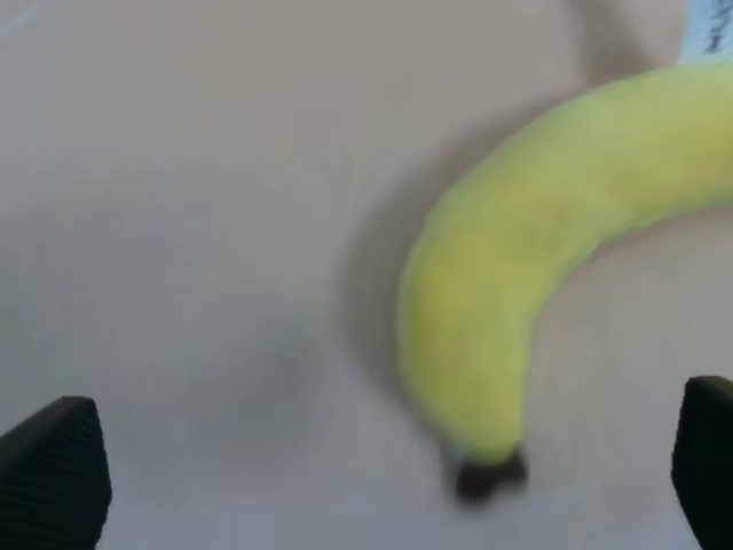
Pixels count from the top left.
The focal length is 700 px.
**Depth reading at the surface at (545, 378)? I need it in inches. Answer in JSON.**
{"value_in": 9.5}

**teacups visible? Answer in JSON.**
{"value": false}

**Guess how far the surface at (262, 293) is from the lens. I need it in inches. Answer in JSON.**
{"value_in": 10.1}

